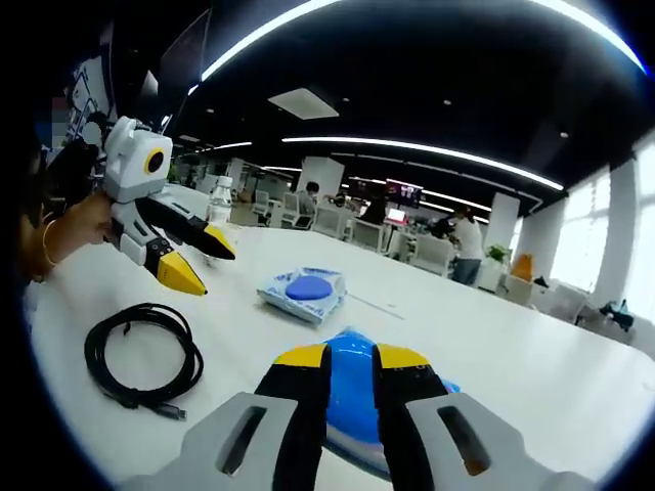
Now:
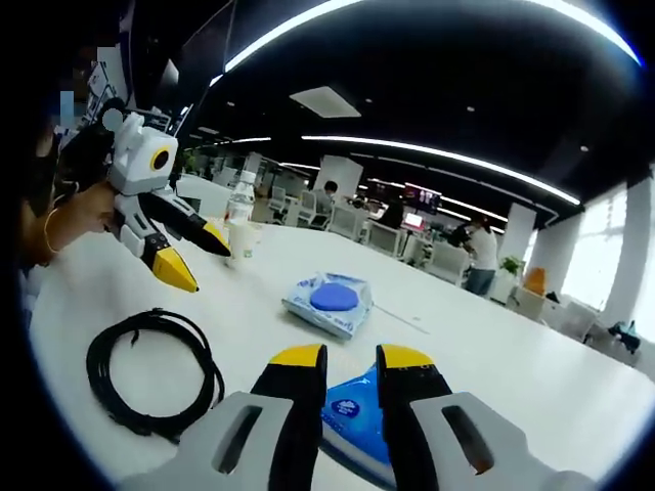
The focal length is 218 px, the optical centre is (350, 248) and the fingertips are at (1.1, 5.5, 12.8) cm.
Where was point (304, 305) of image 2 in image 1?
[277, 294]
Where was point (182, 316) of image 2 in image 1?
[170, 307]
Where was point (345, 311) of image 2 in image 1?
[318, 299]
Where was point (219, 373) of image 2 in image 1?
[198, 353]
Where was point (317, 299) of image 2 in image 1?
[292, 290]
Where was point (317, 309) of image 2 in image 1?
[291, 298]
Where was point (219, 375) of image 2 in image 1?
[198, 355]
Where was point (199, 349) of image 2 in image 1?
[182, 334]
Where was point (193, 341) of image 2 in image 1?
[178, 328]
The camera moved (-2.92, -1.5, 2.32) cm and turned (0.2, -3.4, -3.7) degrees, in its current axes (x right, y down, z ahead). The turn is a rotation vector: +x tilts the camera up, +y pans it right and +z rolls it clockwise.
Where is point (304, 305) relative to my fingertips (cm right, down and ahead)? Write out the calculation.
Match in image 1: (277, 294)
Lens distortion: too large to triangulate
Estimated depth ≈ 28.5 cm
Right of the camera ≈ -6.2 cm
Down from the camera ≈ 7.8 cm
From the fingertips = (right, down, depth) - fingertips = (-6.2, 7.8, 28.5) - (1.1, 5.5, 12.8) = (-7.3, 2.3, 15.7) cm
If I closed now, would that point be between the fingertips? no
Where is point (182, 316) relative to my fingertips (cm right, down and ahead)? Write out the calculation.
Match in image 1: (170, 307)
Lens distortion: too large to triangulate
Estimated depth ≈ 16.1 cm
Right of the camera ≈ -16.7 cm
Down from the camera ≈ 6.8 cm
From the fingertips = (right, down, depth) - fingertips = (-16.7, 6.8, 16.1) - (1.1, 5.5, 12.8) = (-17.8, 1.3, 3.3) cm
If I closed now, would that point be between the fingertips? no
